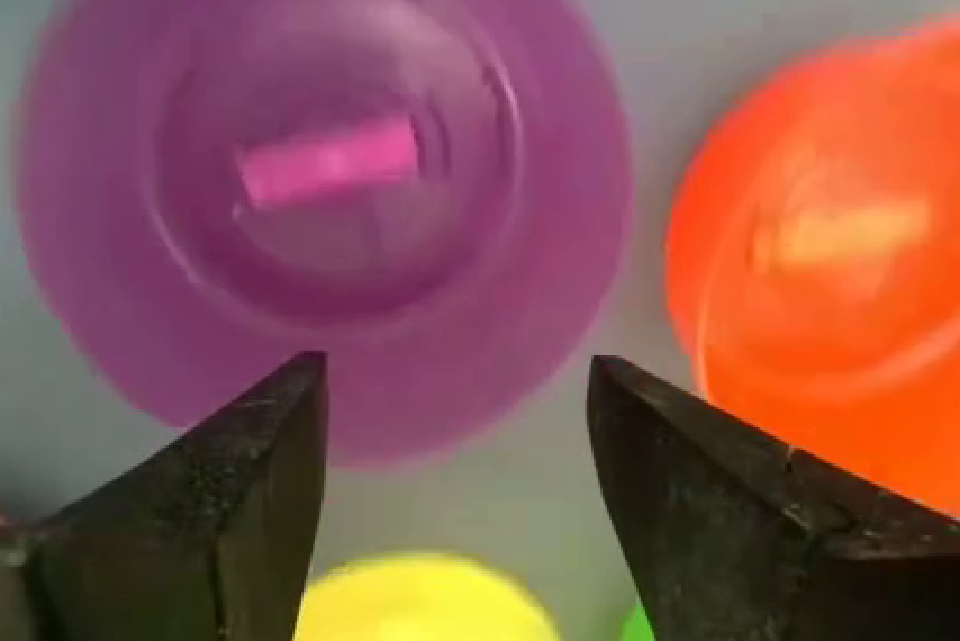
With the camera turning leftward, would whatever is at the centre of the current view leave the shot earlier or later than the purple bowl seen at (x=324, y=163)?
earlier
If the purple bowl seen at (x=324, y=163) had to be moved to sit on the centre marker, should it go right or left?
right
